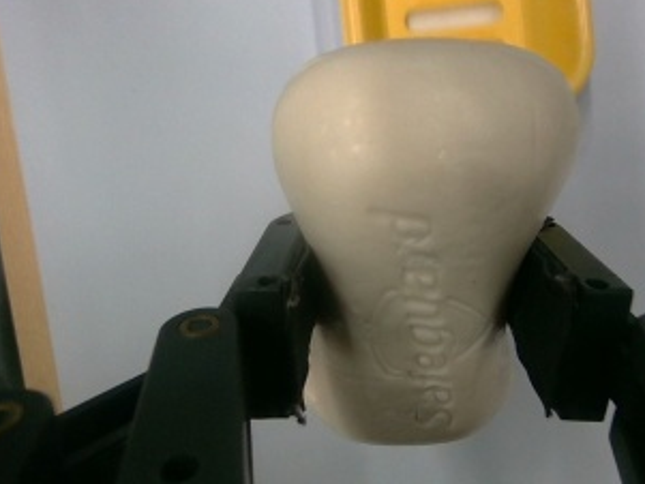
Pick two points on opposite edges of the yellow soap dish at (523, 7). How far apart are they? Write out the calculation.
Real size ≈ 9.4 cm
Edge pixels: (343, 31), (590, 31)
Size in pixels = 590 - 343 = 247 px
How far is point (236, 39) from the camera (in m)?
0.213
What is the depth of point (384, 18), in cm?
20.1
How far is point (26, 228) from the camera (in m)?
0.225
